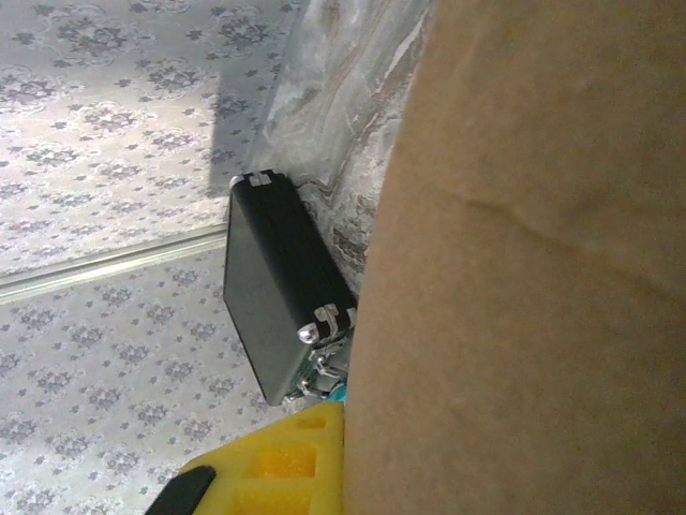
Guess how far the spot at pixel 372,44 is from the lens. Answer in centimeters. Depth: 29.2 centimeters.
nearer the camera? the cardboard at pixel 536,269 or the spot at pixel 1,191 Pretty sure it's the cardboard at pixel 536,269.
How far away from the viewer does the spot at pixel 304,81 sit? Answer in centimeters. Somewhere near 38.9 centimeters.
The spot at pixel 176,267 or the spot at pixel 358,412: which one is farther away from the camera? It would be the spot at pixel 176,267.
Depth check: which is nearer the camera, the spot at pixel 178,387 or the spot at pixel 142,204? Going with the spot at pixel 142,204.
